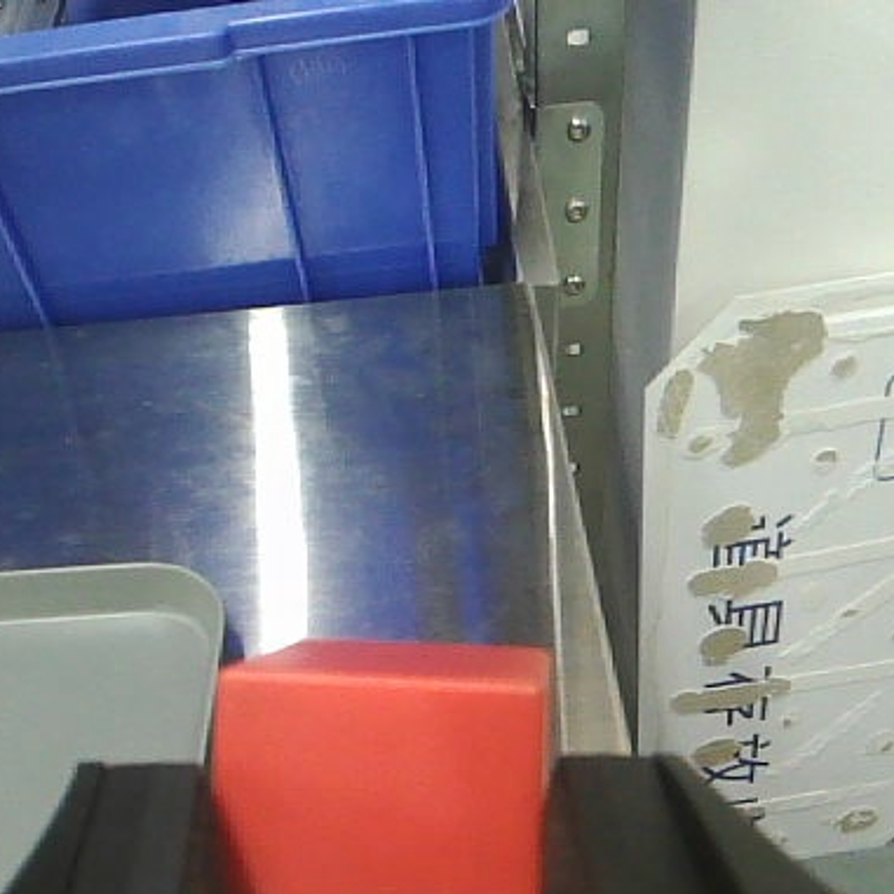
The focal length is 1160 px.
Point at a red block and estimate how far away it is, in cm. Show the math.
Position in the image: (374, 763)
Endpoints: (221, 824), (540, 837)
Apparent span = √((540 − 221)² + (837 − 824)²) = 319 px
True span ≈ 3.1 cm
Depth = focal length × true span / apparent span = 1160 × 3.1 / 319 = 11.3 cm
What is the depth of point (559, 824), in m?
0.107
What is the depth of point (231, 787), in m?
0.113
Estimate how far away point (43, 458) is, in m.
0.512
